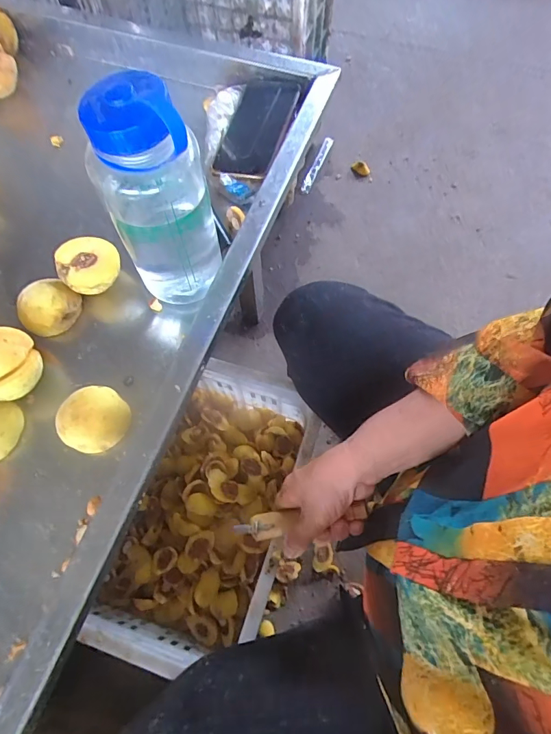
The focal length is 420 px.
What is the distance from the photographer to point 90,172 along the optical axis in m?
0.344

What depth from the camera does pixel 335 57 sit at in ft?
3.830

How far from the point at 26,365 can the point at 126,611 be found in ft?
1.210

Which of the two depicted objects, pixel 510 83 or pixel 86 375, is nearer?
pixel 86 375

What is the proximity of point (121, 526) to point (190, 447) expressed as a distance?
30.7cm

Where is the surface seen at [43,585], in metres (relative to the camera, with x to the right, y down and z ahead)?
(-0.201, 0.189, 0.364)

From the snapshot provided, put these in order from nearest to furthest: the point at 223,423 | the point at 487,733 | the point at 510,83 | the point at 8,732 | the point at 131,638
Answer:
the point at 487,733 → the point at 8,732 → the point at 131,638 → the point at 223,423 → the point at 510,83

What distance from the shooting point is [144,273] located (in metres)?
0.439

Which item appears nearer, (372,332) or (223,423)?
(372,332)

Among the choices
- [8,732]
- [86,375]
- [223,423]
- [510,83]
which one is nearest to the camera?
[8,732]

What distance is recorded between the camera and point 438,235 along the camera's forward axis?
99.4cm

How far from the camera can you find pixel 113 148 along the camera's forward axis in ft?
0.975

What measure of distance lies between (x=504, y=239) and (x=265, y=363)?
63.4 cm

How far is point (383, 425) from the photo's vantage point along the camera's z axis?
1.167ft

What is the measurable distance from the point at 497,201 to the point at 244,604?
3.396 feet

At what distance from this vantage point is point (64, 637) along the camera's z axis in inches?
12.03

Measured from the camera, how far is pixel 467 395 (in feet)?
1.071

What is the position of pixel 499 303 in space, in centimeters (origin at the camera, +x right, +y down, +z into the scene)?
(47.8, -13.5, 89.6)

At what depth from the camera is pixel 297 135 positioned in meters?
0.498

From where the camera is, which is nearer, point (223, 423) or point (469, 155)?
point (223, 423)

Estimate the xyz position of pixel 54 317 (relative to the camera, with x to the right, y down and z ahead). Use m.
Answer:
(-0.232, -0.052, 0.441)

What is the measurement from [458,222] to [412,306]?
259 mm

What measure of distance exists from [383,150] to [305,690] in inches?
45.31
